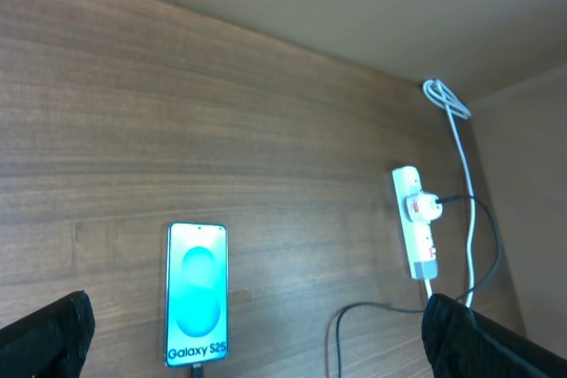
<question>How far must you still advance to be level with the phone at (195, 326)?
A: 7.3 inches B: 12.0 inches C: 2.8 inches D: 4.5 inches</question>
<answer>A: 7.3 inches</answer>
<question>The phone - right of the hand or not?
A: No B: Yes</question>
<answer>A: No</answer>
